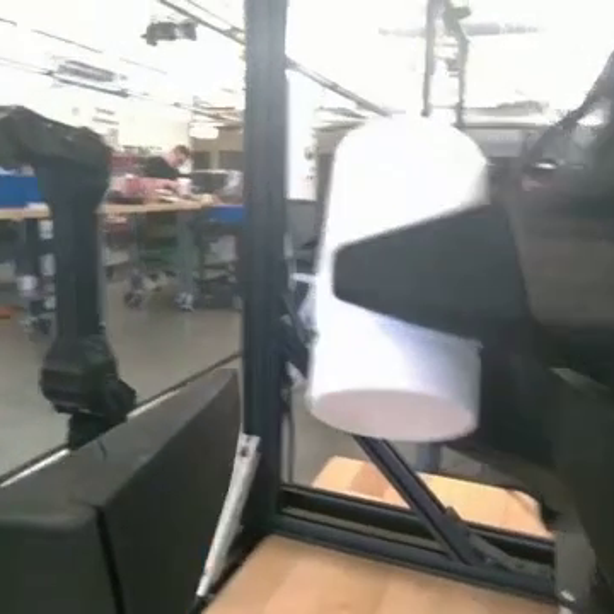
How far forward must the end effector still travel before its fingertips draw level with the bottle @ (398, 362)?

Close to 17 mm.

